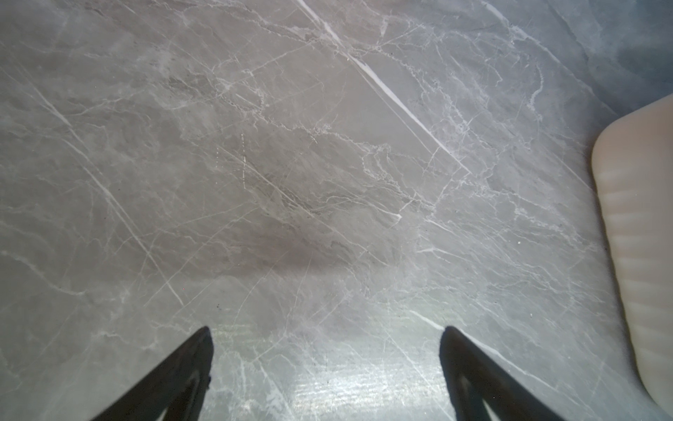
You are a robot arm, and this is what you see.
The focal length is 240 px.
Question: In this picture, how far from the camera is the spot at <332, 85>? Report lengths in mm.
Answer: 189 millimeters

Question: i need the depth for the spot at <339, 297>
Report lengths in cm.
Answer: 16.7 centimeters

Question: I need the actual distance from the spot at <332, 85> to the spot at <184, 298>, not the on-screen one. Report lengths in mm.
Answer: 182 millimeters

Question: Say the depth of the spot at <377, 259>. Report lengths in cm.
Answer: 17.3 centimeters

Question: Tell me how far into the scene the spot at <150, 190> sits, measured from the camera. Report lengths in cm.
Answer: 16.7 centimeters

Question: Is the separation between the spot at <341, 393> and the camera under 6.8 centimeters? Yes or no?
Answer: no

